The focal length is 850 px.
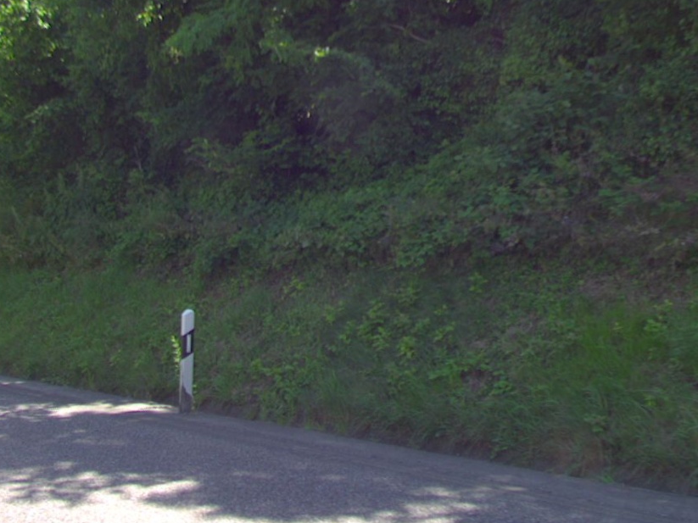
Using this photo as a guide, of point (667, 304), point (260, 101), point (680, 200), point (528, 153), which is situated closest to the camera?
point (667, 304)

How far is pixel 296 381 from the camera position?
8685 millimetres

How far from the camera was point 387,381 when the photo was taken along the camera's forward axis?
7.96m

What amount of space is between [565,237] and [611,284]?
87 cm

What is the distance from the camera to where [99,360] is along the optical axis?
1089 cm

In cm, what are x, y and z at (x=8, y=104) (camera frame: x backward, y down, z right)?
(-1561, -290, -649)

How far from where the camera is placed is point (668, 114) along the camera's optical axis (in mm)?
8734

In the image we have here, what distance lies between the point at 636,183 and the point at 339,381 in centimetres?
333

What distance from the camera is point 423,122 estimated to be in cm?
1133

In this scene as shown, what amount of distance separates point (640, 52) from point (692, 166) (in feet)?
6.49

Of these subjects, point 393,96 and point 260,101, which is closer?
point 393,96

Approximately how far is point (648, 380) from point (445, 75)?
543 centimetres

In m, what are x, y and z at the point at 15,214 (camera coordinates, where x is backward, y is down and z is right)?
(-14.67, -0.82, -5.96)

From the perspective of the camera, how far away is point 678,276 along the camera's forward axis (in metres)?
7.36

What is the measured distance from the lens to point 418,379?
305 inches

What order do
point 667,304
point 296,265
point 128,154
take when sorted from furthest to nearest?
point 128,154, point 296,265, point 667,304

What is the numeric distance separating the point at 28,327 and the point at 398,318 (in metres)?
6.83

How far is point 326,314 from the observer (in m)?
9.37

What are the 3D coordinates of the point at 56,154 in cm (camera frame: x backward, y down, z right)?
(-1610, -203, -572)

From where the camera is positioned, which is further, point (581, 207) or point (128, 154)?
point (128, 154)

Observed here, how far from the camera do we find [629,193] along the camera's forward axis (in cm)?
785

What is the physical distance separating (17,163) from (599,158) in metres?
14.1

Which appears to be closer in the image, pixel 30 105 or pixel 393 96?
pixel 393 96
